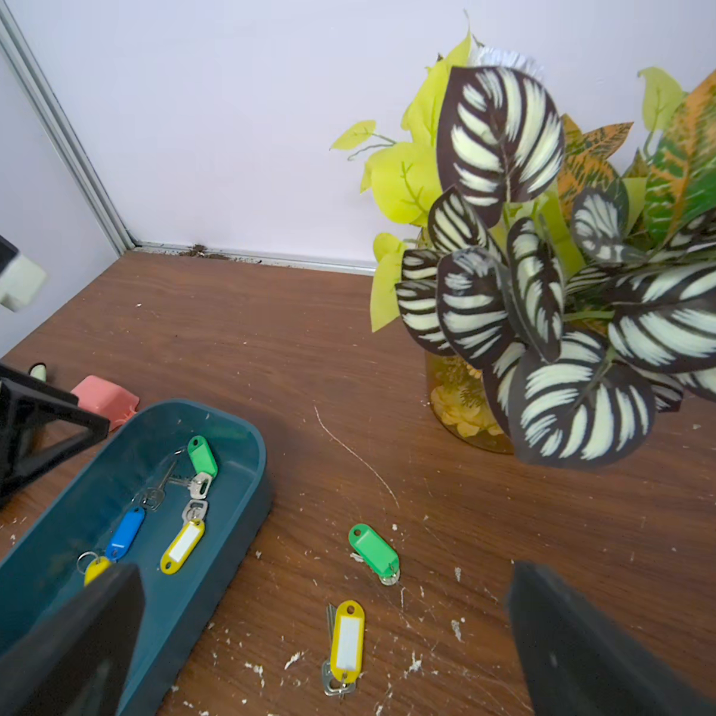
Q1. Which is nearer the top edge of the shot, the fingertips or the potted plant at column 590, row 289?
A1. the potted plant at column 590, row 289

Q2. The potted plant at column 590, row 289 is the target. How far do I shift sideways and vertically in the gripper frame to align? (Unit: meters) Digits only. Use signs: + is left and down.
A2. -0.123, -0.035

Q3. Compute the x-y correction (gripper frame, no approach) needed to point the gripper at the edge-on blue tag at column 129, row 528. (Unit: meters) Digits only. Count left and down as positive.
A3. 0.179, 0.223

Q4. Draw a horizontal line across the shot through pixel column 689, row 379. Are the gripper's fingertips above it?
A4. no

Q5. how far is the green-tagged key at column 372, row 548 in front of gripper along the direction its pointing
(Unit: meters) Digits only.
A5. 0.176

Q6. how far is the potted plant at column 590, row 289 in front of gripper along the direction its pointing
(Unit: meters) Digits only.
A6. 0.111

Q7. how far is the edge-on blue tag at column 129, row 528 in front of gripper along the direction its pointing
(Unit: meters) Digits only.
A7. 0.217

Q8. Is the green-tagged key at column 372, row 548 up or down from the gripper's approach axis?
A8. down

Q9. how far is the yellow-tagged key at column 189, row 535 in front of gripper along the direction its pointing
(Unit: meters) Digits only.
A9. 0.204

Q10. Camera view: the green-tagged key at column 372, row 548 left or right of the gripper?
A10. right

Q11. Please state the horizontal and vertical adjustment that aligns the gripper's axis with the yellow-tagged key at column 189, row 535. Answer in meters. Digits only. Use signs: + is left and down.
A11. 0.116, 0.217

